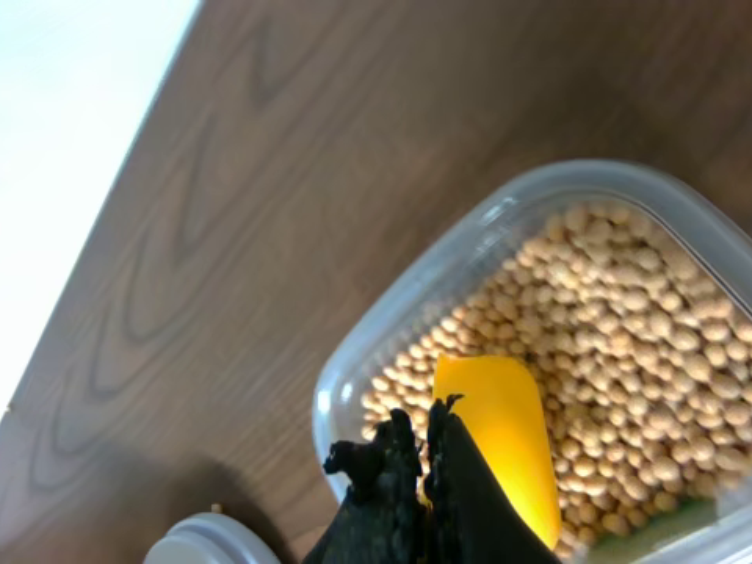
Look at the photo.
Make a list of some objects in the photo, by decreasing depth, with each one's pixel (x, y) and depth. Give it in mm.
1. beige chickpea: [665, 502]; 151 mm
2. beige chickpea: [663, 467]; 149 mm
3. beige chickpea: [685, 340]; 143 mm
4. beige chickpea: [704, 484]; 143 mm
5. beige chickpea: [697, 367]; 141 mm
6. beige chickpea: [716, 354]; 139 mm
7. beige chickpea: [729, 480]; 137 mm
8. beige chickpea: [724, 386]; 137 mm
9. beige chickpea: [735, 350]; 137 mm
10. beige chickpea: [735, 412]; 136 mm

